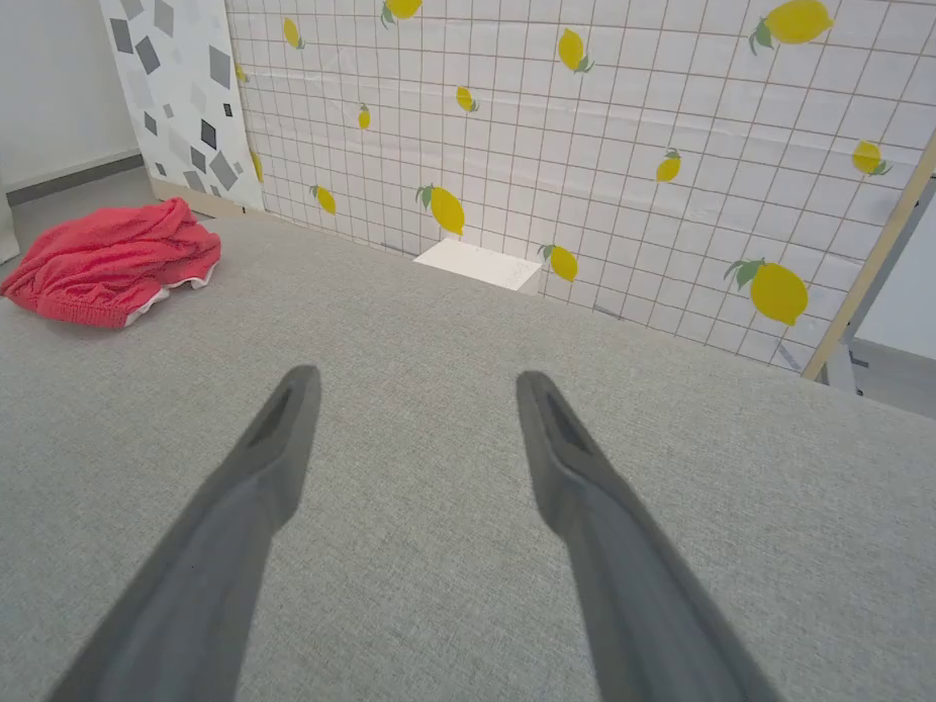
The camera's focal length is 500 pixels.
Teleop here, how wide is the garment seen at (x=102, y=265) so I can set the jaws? Roughly 9.3 centimetres.
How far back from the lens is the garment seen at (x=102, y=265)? 38.4 centimetres or so.
